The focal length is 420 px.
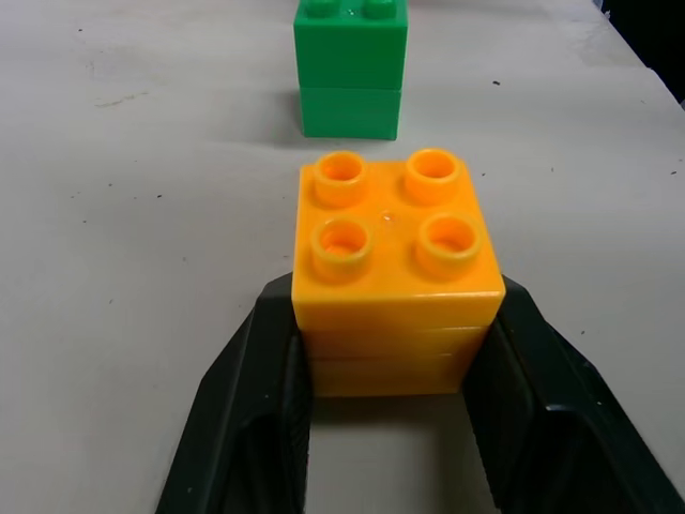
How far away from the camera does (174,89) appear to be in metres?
0.166

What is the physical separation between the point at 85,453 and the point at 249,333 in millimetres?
46

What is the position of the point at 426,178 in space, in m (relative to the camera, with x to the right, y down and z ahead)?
(0.015, -0.014, 0.075)

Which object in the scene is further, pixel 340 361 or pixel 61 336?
pixel 61 336

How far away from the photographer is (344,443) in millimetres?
78

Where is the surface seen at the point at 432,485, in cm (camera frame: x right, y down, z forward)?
(1.6, 4.1, 7.5)

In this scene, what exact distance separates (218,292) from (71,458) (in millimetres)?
45

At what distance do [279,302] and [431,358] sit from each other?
0.030m

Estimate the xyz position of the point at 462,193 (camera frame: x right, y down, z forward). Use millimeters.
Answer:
(22, -12, 79)

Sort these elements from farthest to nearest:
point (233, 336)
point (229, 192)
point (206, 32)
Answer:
1. point (206, 32)
2. point (229, 192)
3. point (233, 336)

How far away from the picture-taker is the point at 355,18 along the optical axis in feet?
0.369

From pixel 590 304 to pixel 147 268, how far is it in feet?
0.362

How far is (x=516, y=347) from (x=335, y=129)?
0.314 ft

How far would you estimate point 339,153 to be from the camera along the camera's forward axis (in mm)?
80

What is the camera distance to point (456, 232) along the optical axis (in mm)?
70

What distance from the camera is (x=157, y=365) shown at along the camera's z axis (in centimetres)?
9.2

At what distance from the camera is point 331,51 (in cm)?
11.6

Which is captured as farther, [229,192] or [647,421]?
[229,192]

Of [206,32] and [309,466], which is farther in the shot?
[206,32]

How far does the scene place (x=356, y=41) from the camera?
0.373 ft

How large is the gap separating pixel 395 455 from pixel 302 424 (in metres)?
0.019

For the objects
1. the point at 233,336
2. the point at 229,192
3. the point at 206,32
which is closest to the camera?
the point at 233,336

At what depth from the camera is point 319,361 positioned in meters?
0.077
